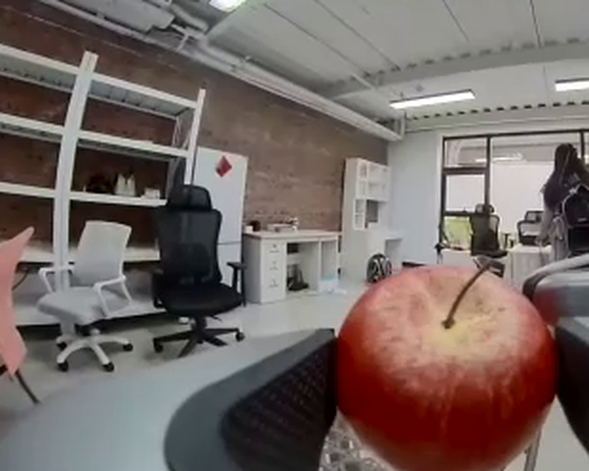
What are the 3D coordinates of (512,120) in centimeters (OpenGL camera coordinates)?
(284.7, 157.5, -290.2)

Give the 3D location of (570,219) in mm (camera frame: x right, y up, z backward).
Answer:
(1427, 34, -1041)

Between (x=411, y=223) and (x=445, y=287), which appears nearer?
(x=445, y=287)

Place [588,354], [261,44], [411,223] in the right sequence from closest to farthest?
[588,354], [261,44], [411,223]

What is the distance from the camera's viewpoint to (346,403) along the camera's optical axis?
10.1 cm

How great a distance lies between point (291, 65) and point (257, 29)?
0.736 meters

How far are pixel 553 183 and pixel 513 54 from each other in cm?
155.0

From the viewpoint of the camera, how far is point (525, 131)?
111.32 inches

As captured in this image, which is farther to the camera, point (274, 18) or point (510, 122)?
point (510, 122)

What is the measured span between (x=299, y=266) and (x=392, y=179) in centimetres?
214.9

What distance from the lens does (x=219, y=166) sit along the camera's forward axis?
2.561 meters

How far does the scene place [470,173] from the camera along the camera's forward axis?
348.0 cm

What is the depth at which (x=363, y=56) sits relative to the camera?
258.3 cm

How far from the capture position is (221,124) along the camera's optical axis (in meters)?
2.928

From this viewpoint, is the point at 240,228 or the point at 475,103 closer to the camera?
the point at 240,228

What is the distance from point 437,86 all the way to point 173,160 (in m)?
2.937

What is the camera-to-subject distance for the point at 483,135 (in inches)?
129.12

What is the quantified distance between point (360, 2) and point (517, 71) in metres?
1.826

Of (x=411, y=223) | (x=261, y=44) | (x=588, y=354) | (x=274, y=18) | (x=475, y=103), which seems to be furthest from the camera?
(x=411, y=223)

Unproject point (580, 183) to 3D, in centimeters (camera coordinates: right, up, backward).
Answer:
(149.4, 24.2, -99.6)

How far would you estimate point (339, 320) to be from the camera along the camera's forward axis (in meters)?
2.495

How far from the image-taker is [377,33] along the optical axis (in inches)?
83.87

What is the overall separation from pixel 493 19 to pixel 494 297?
2.564m
